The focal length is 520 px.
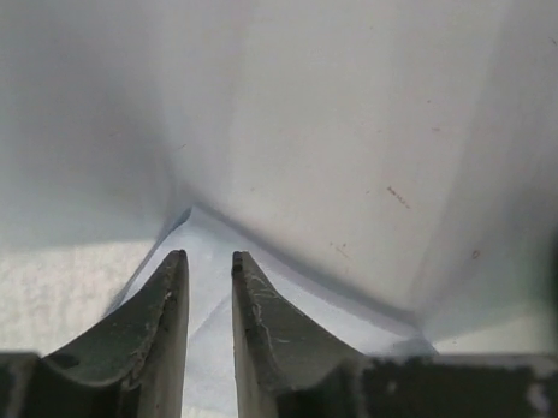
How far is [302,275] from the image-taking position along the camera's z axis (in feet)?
0.618

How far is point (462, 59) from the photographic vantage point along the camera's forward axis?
182 millimetres

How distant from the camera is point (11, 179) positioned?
12.7 cm

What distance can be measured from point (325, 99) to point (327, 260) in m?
0.060

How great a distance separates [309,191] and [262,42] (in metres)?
0.052

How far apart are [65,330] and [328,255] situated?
3.69 inches

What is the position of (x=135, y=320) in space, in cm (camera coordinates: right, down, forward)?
(-2.6, 2.0, 9.1)

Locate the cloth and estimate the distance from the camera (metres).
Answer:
(327, 299), 0.200 metres

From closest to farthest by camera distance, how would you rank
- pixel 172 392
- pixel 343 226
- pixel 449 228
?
pixel 172 392 → pixel 343 226 → pixel 449 228

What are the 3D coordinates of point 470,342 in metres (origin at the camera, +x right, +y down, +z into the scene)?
(0.089, 0.063, 0.257)

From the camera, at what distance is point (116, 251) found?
0.149m

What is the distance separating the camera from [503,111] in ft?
0.660

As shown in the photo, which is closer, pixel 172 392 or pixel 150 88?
pixel 172 392

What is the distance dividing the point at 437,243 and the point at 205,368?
0.341ft

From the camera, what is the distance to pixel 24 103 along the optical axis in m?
0.121

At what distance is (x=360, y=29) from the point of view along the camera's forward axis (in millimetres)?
158

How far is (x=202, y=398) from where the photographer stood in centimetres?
19.1

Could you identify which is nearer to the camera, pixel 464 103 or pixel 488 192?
pixel 464 103
